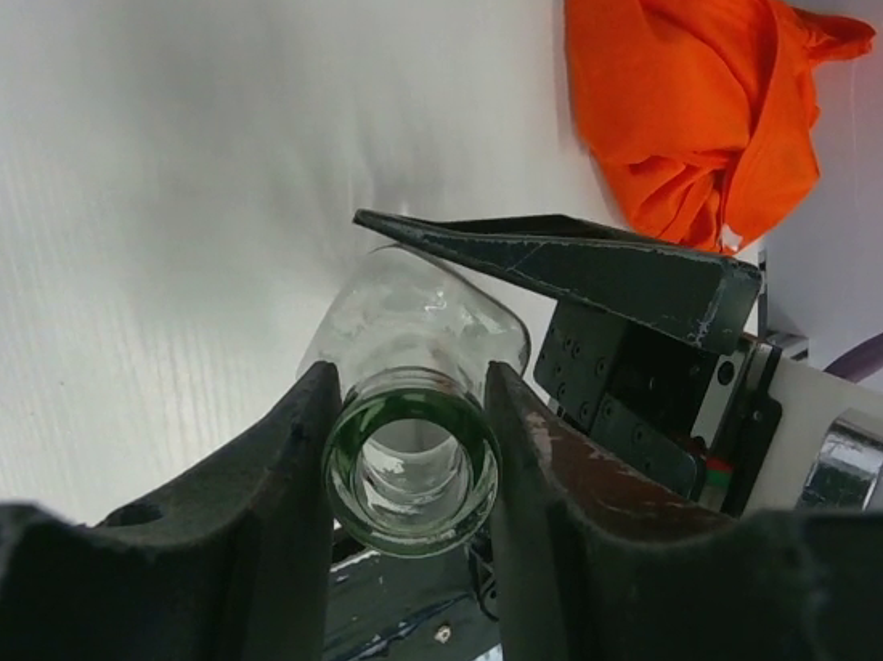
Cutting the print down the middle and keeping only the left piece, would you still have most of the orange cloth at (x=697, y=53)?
no

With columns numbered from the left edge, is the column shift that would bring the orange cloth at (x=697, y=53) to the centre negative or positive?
negative

